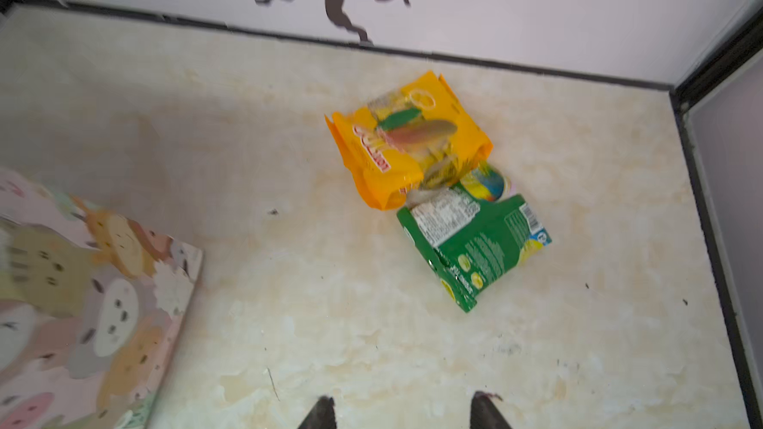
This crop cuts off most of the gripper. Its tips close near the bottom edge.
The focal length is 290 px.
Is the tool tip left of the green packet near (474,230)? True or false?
true
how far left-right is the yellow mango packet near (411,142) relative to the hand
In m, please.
right: 0.017 meters
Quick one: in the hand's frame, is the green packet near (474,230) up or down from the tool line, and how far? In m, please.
down: 0.050 meters
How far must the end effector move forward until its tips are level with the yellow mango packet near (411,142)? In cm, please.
29.3 centimeters
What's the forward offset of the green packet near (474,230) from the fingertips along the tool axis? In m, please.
0.245 meters
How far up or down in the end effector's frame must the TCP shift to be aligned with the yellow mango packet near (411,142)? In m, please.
up: 0.035 meters
